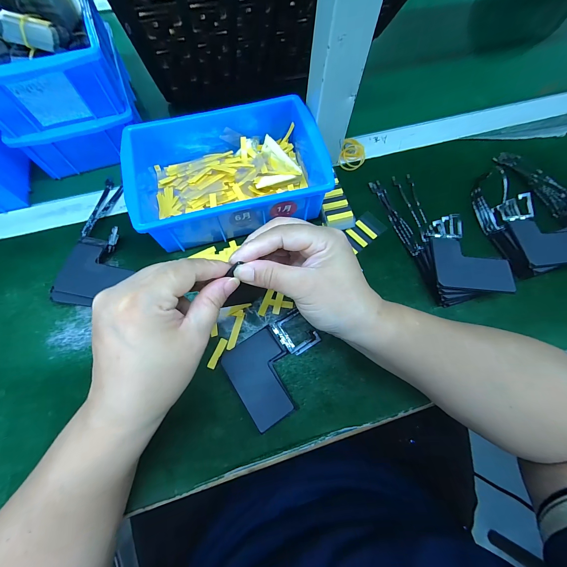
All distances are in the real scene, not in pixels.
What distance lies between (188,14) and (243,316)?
0.292m

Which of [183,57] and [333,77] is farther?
[183,57]

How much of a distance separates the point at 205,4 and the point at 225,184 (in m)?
0.155

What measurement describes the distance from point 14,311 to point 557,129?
728mm

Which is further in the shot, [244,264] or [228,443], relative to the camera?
[228,443]

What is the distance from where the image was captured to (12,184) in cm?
30.2

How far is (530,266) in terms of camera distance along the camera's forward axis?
0.281 m

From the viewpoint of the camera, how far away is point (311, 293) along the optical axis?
0.183m

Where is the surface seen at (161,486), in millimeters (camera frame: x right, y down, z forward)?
(-101, 167, 220)

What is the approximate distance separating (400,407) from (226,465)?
16.3 cm

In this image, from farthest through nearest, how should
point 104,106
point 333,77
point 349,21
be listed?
point 104,106 > point 333,77 > point 349,21

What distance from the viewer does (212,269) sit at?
0.182 metres

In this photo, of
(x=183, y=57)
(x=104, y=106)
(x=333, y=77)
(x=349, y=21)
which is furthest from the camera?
(x=183, y=57)

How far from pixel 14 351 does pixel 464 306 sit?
45.5 cm

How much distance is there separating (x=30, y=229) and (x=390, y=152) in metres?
0.458

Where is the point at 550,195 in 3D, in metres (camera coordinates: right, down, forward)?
(0.331, -0.109, 0.331)

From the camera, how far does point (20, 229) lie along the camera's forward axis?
12.07 inches

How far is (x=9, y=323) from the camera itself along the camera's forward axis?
0.879 ft

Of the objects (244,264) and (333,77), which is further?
(333,77)

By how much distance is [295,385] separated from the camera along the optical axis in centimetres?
25.2

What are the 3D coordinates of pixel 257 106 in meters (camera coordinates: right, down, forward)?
(-0.030, -0.203, 0.306)

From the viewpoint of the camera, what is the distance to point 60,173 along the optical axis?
33.1cm

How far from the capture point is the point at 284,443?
0.232 metres
